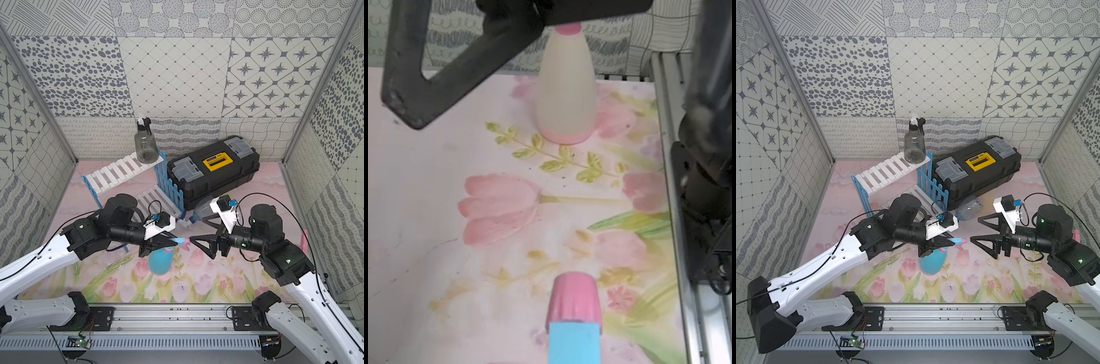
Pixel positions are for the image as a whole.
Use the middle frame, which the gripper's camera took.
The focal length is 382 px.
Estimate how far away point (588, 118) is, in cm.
51.8
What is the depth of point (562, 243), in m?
0.443
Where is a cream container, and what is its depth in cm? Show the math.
Location: (564, 89)
Edges: (536, 85), (596, 83)
Size in pixels = √((596 - 536)² + (85 - 83)²) = 60 px
Real size ≈ 7.8 cm
Depth = focal length · real size / size in pixels = 382 · 7.8 / 60 = 49.7 cm
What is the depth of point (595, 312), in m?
0.102
